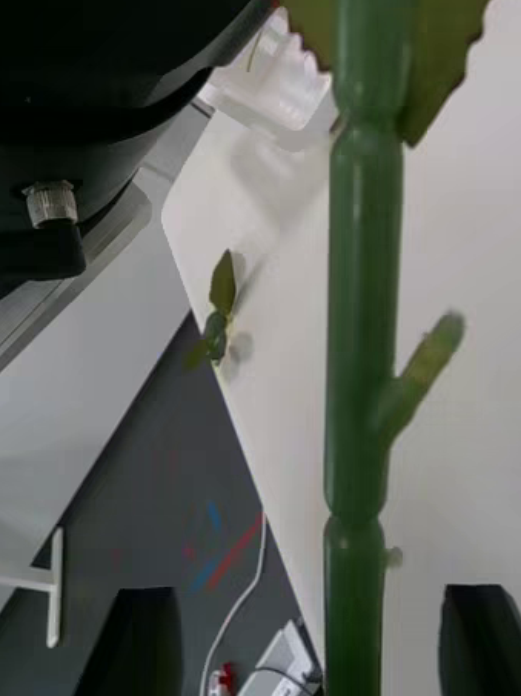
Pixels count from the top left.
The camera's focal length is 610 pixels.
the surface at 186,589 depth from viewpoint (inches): 75.6
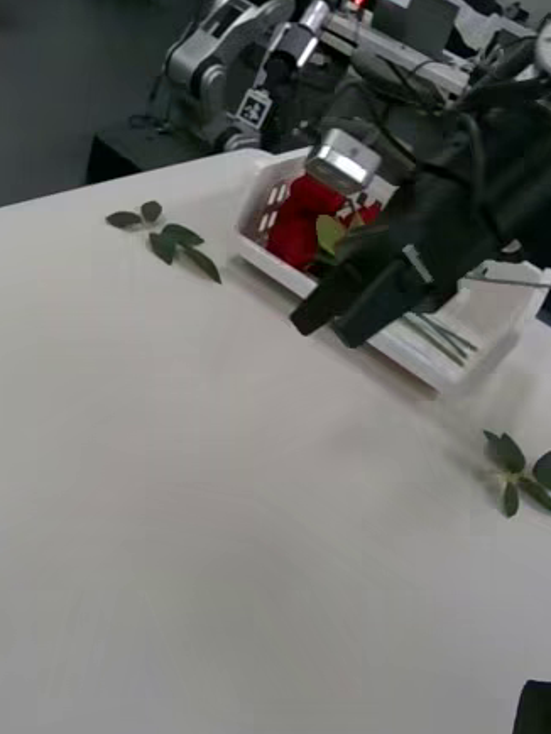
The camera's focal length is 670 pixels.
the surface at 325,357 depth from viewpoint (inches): 29.7
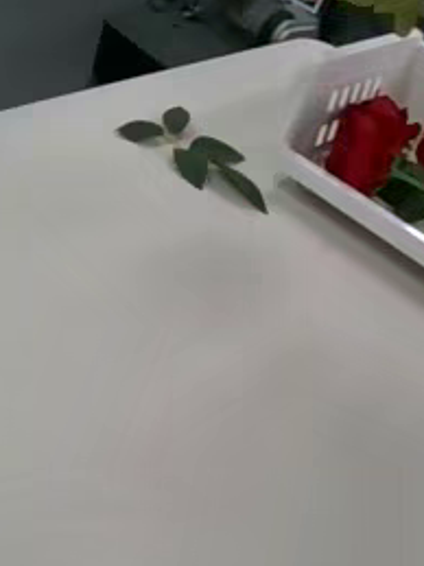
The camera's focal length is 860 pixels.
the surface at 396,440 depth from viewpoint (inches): 23.7
